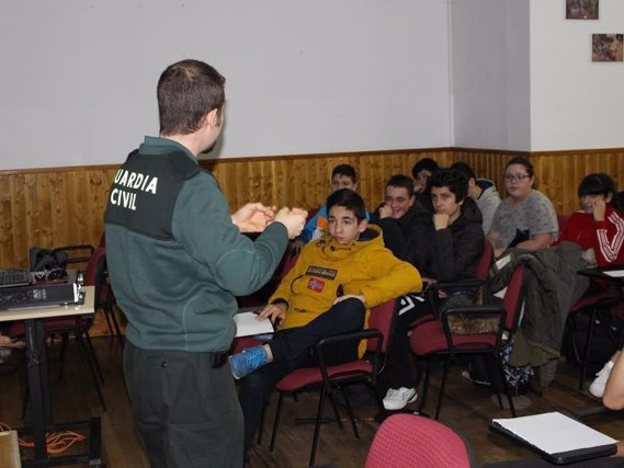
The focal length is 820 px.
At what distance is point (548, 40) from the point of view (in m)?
6.71

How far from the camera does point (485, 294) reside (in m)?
4.80

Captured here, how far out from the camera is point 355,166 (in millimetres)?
7827

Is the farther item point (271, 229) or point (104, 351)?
point (104, 351)

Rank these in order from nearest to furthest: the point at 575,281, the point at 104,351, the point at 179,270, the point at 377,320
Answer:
the point at 179,270
the point at 377,320
the point at 575,281
the point at 104,351

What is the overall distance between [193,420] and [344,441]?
222 cm

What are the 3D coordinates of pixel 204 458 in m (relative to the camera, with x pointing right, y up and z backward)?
(-0.29, -0.60, -2.22)

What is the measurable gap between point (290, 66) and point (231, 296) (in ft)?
18.2

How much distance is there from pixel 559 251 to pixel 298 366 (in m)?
1.89

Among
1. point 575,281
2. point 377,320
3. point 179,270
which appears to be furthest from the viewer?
point 575,281

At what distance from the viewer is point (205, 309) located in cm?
218

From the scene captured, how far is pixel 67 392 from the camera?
547cm

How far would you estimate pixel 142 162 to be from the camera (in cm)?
217

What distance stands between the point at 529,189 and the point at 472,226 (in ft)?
3.82

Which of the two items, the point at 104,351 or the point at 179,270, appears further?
the point at 104,351

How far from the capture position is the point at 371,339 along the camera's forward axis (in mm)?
4094

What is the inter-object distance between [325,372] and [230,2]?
176 inches

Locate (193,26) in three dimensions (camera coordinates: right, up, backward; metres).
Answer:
(-1.04, 1.81, -7.23)

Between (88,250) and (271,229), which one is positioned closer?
(271,229)

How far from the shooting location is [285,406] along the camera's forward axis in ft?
16.2

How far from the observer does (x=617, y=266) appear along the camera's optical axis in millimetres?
4910

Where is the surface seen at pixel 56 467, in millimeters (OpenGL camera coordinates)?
(-1313, -1200, -4255)

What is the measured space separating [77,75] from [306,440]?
13.4ft
